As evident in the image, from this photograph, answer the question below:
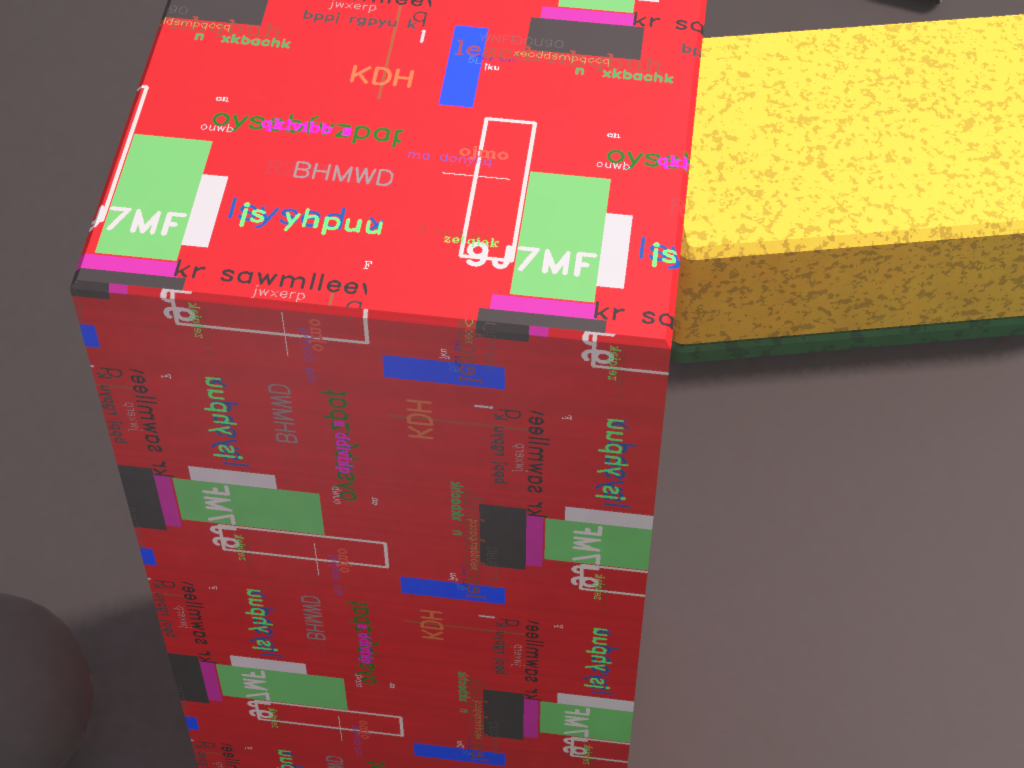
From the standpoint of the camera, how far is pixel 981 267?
0.45 metres

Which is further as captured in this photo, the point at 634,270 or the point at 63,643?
the point at 63,643

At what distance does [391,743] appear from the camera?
1.113ft

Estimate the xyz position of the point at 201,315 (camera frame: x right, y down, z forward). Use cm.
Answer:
(-3.9, -0.9, 25.3)

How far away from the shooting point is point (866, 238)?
17.18 inches

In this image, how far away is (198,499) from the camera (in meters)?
0.29

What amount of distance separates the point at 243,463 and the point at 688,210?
0.18 m

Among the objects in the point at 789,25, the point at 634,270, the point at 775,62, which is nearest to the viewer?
the point at 634,270

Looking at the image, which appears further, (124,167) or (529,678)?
(529,678)

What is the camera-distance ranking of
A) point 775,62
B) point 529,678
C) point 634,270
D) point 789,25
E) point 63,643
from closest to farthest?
1. point 634,270
2. point 529,678
3. point 63,643
4. point 775,62
5. point 789,25

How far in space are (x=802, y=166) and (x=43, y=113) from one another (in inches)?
7.71

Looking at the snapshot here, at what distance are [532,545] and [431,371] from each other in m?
0.04

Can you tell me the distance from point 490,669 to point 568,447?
0.06 metres

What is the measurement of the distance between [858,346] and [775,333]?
0.071 ft

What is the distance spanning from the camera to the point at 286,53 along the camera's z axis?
27.6 cm

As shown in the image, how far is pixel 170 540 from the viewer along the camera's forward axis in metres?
0.30

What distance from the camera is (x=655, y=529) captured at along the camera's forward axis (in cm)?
43.6

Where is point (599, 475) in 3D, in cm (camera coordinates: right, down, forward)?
(1.2, 1.2, 26.9)

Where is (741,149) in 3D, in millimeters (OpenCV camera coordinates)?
(51, -52, 451)

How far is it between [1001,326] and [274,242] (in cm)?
25.4

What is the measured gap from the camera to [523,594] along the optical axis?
0.970ft

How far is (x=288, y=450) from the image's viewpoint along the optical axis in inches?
10.78
